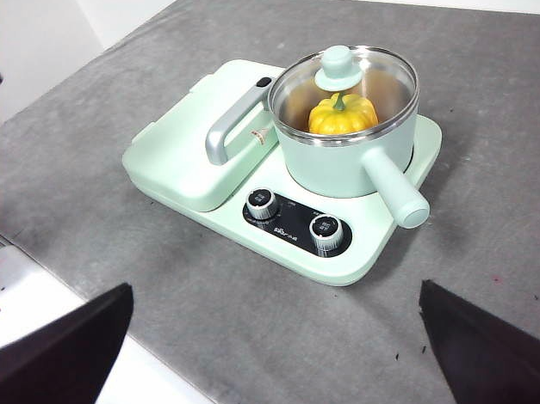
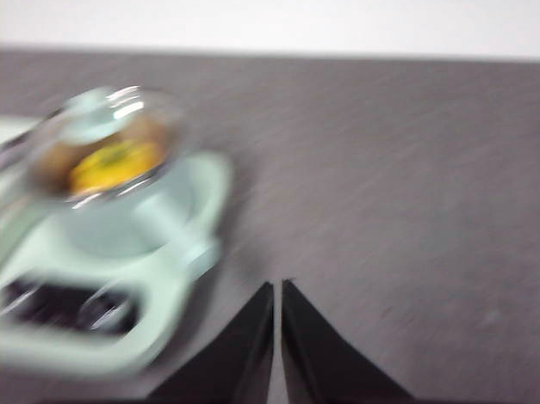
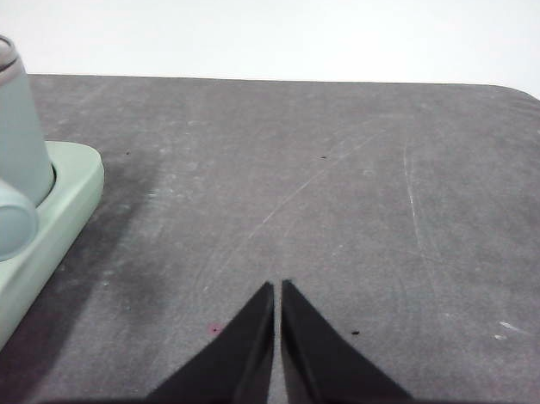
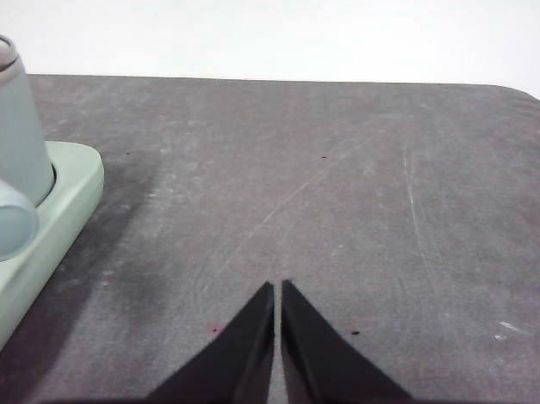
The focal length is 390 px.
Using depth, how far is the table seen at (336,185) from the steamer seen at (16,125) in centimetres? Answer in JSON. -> {"result_cm": 28.1}
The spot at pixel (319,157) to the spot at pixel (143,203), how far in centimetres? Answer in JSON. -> {"result_cm": 20.4}
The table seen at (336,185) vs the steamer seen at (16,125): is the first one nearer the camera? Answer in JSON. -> {"result": false}
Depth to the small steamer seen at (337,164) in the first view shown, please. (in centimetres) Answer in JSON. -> {"result_cm": 39.3}
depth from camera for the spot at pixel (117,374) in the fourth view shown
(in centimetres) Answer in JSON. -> {"result_cm": 22.5}
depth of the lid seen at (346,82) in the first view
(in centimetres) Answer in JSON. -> {"result_cm": 38.3}
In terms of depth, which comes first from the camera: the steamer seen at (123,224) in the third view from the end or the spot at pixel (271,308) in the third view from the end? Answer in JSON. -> {"result": "spot at pixel (271,308) in the third view from the end"}
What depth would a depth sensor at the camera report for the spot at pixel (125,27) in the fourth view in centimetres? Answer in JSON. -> {"result_cm": 65.8}
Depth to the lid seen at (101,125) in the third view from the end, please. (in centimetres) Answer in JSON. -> {"result_cm": 34.6}
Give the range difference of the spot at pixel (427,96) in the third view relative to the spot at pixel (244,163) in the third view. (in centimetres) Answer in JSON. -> {"result_cm": 21.0}
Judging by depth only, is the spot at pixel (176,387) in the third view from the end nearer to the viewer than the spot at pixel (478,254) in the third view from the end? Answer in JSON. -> {"result": true}
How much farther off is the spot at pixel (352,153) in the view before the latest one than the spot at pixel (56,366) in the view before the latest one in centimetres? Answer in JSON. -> {"result_cm": 24.0}
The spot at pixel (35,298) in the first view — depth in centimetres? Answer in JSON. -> {"result_cm": 50.9}
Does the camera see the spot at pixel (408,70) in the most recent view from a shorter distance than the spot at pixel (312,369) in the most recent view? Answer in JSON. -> {"result": false}
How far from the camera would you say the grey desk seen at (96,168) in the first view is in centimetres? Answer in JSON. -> {"result_cm": 65.9}
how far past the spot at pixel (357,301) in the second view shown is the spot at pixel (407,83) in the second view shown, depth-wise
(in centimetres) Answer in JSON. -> {"result_cm": 29.0}
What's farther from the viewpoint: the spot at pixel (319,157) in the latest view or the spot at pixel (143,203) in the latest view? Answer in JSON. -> {"result": "spot at pixel (319,157) in the latest view"}
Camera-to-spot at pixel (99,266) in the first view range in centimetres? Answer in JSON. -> {"result_cm": 52.1}
